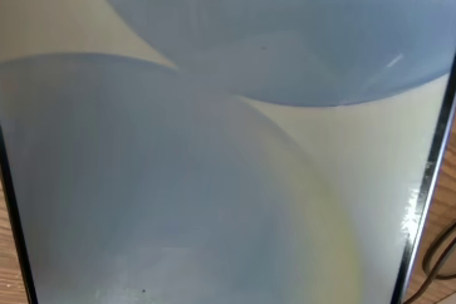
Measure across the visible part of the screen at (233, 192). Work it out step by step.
Real span ≈ 7.4 cm
Opposite edges: (5, 192), (431, 192)
Span in pixels = 431 − 5 = 426 px
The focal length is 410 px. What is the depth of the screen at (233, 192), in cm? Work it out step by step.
Distance = focal length × real span ÷ span in pixels = 410 × 7.4 ÷ 426 = 7.1 cm
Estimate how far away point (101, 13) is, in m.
0.060
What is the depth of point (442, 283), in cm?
44.1
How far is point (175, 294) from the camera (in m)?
0.080
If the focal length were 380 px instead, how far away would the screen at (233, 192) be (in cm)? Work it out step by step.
Distance = focal length × real span ÷ span in pixels = 380 × 7.4 ÷ 426 = 6.6 cm
